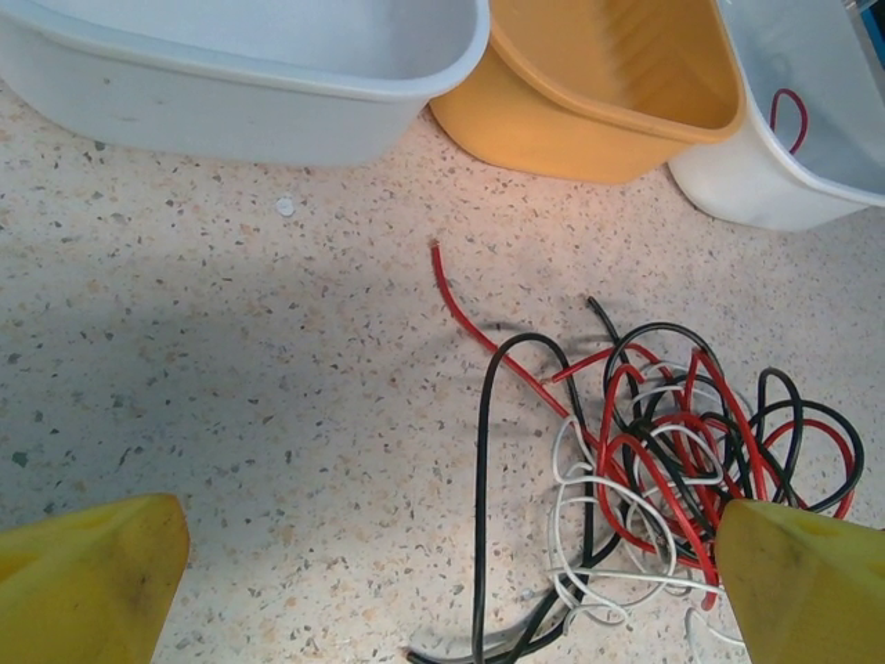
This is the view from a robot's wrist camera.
Should someone behind the camera, looking the same way, grab the orange bin at x=661, y=61 with their left or right hand to avoid reaching across their body? Answer: right
If the orange bin at x=661, y=61 must end up exactly halfway across the photo, which way does it travel, right or left? Answer: left
